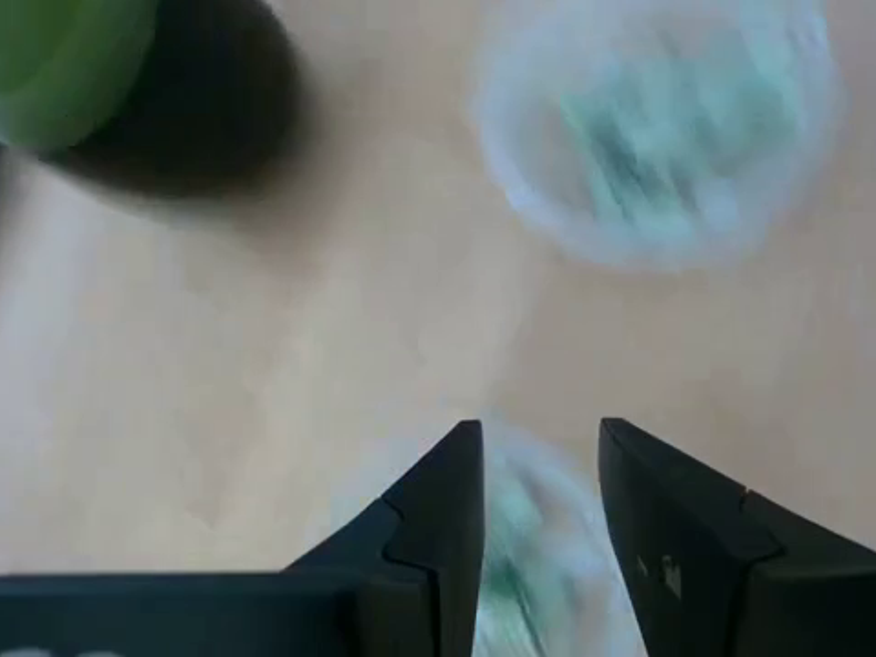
Which way should the end effector shift to line up with the green mug, left or right?
Answer: Left.
Along the approach axis only, how far from the fingertips to the green mug, in cm? Round it.
Answer: 12 centimeters.
Which direction, up or down in its own view, must the hand go to point right at the green mug?
Answer: Up.
